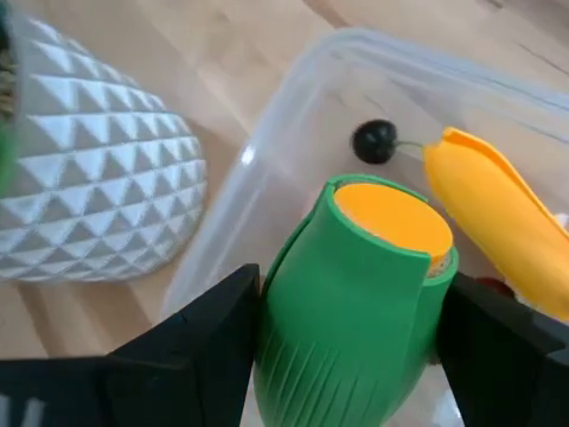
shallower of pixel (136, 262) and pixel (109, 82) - Pixel (109, 82).
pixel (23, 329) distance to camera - 30.7 cm.
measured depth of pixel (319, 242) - 8.0 cm.
